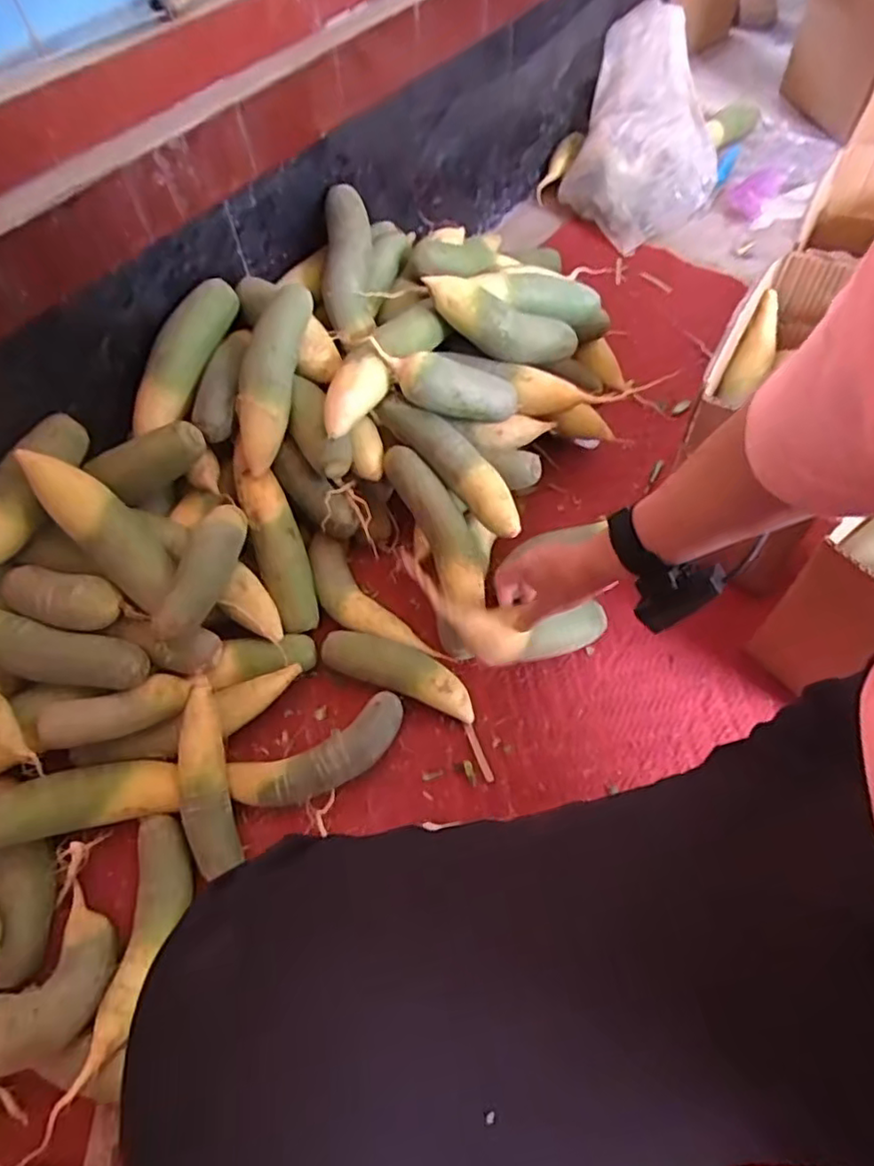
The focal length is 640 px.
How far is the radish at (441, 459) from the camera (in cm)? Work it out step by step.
Edge pixels: (387, 398), (521, 529)
Actual size ≈ 21.7 cm
Apparent size = sqrt((521 - 387)^2 + (529 - 398)^2) = 187 px
Distance = focal length * actual size / apparent size = 640 * 21.7 / 187 = 74.3 cm
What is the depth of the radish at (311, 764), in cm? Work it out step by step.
Edge pixels: (232, 799), (403, 718)
Actual size ≈ 19.7 cm
Apparent size = sqrt((403 - 232)^2 + (799 - 718)^2) = 189 px
Distance = focal length * actual size / apparent size = 640 * 19.7 / 189 = 66.7 cm
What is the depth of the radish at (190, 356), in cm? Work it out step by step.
Edge pixels: (221, 279), (139, 436)
Actual size ≈ 21.1 cm
Apparent size = sqrt((221 - 139)^2 + (436 - 279)^2) = 177 px
Distance = focal length * actual size / apparent size = 640 * 21.1 / 177 = 76.3 cm
